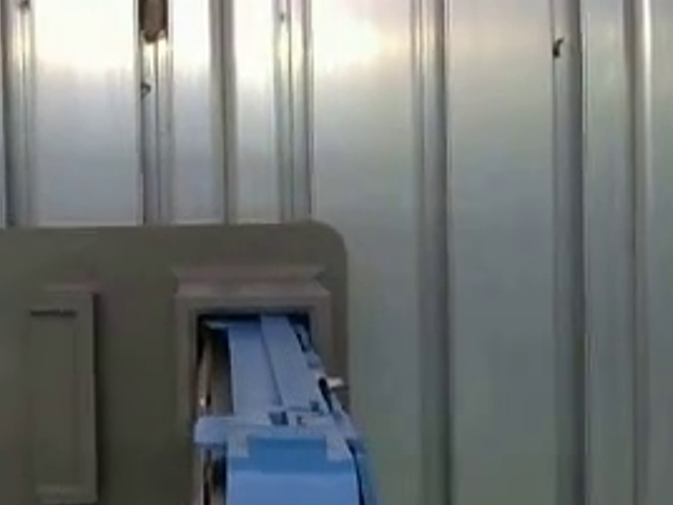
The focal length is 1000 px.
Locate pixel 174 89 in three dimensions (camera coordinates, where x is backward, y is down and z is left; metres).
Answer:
(-0.283, -0.047, 0.047)

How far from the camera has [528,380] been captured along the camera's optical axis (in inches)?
11.94

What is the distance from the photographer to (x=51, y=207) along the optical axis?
28.0cm

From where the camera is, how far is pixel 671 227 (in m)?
0.30

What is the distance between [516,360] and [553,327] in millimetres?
15

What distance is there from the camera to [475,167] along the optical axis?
295 millimetres

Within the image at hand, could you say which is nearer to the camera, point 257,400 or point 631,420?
point 257,400

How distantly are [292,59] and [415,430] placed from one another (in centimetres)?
11.4

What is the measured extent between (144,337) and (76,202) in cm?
4.4

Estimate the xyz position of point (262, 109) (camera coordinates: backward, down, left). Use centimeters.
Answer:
(-28.6, -4.1, 2.2)

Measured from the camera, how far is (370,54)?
288 mm

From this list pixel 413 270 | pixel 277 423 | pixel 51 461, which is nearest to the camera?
pixel 277 423

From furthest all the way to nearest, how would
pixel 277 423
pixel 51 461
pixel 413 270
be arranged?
pixel 413 270 > pixel 51 461 > pixel 277 423

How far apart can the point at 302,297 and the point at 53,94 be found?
9.4 cm

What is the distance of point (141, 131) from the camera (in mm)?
285

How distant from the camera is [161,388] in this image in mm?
280

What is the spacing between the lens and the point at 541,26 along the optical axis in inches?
11.54

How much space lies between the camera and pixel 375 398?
297 millimetres

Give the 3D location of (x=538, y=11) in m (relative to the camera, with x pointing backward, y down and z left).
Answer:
(-0.292, -0.070, -0.058)

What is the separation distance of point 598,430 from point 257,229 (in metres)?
0.12

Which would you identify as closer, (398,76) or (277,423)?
(277,423)

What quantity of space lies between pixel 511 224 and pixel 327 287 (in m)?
0.06

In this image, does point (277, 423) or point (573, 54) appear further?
point (573, 54)
